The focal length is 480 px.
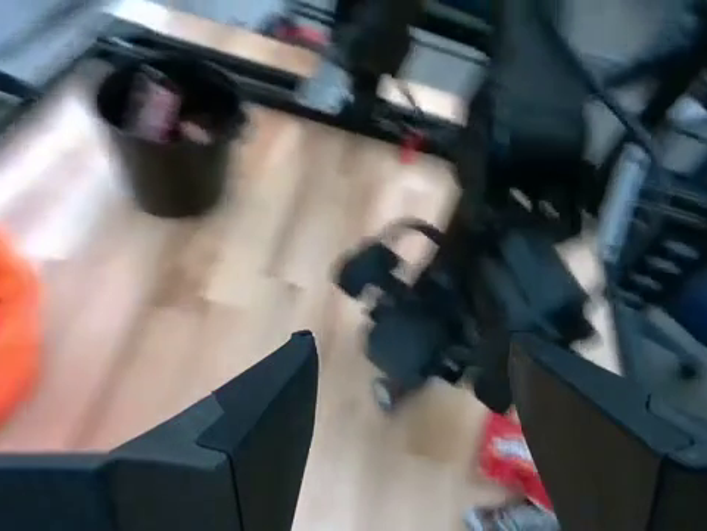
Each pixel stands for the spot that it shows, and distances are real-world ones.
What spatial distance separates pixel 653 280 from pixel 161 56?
78.5cm

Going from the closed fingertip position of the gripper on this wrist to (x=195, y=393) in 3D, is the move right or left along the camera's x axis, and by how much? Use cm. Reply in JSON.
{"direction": "left", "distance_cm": 14.9}

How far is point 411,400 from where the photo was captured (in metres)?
0.44

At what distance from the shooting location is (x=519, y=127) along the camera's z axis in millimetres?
267

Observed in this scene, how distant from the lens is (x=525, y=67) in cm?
27.6

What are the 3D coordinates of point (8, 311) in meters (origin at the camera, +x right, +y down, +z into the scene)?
(-0.215, 0.029, 0.302)

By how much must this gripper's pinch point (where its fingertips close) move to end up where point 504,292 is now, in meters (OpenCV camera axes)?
(0.071, -0.005, 0.158)

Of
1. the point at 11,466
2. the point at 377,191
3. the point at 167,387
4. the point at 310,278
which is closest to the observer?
the point at 11,466

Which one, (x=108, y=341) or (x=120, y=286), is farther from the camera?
(x=120, y=286)

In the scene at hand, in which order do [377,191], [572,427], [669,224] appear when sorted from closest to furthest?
[572,427] → [377,191] → [669,224]

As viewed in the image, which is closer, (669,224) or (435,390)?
(435,390)

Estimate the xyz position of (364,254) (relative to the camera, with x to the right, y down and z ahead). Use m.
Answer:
(0.010, -0.010, 0.426)

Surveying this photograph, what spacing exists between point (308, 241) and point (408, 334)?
9.15 inches

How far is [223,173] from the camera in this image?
50.3 cm

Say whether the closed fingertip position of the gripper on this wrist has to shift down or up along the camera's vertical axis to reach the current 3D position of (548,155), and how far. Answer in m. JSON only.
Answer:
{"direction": "up", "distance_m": 0.084}

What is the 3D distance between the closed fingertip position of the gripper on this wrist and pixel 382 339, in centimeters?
24.1

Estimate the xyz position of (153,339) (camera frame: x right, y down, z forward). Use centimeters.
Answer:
(-17.8, 6.7, 43.3)

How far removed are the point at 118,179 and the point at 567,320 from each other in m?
0.49

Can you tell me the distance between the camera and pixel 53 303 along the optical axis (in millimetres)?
436

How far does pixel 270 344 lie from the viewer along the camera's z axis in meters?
0.45

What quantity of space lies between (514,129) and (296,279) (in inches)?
11.65

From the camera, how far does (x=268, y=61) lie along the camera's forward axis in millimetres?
737

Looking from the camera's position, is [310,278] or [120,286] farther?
[310,278]

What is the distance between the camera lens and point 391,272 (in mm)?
415

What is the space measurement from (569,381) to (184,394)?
386mm

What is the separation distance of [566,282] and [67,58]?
66.9 centimetres

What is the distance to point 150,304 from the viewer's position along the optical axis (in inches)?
17.85
